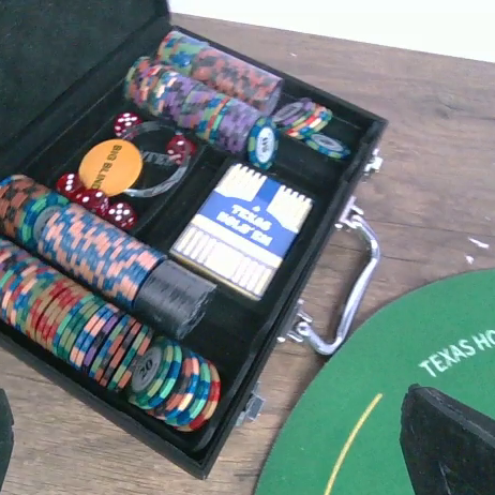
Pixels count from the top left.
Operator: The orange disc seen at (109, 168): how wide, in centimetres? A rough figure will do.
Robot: 4 cm
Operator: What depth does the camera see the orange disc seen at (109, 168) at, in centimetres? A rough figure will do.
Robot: 31 cm
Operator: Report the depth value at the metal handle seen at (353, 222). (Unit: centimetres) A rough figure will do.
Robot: 29 cm
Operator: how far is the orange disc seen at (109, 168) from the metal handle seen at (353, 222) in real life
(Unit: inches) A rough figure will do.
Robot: 7 in
